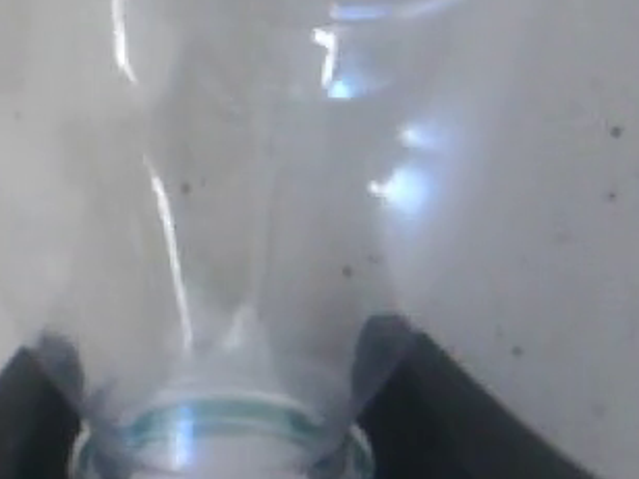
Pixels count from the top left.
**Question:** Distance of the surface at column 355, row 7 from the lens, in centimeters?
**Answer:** 12.4 cm.

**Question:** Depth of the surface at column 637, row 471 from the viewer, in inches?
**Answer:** 5.0 in.

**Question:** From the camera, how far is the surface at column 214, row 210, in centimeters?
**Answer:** 13.3 cm.

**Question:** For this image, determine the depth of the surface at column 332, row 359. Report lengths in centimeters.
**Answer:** 12.9 cm.

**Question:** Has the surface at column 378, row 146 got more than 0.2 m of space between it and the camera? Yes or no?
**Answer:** No.

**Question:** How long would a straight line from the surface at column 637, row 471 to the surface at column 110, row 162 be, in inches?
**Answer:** 3.0 in.

